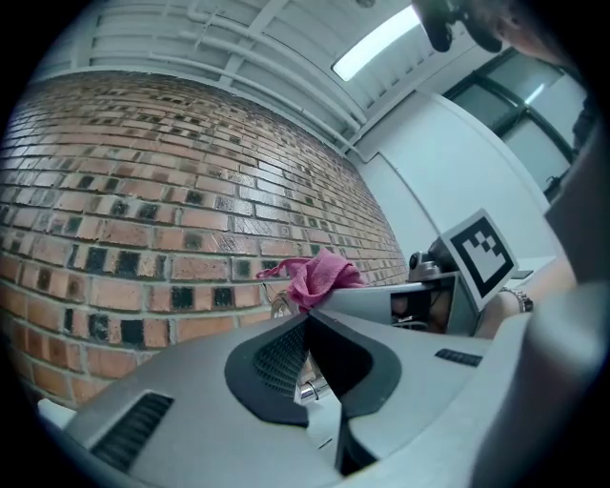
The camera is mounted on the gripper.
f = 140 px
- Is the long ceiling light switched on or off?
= Switched on
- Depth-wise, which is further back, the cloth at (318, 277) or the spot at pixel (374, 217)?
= spot at pixel (374, 217)
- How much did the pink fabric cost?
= Can't tell from the photo
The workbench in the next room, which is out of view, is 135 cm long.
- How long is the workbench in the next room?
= 135 cm
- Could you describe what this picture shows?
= A fisheye view past a gripper with dark jaws shows a bunched pink cloth near a brick wall, with a black-and-white square marker and part of a person on the right.
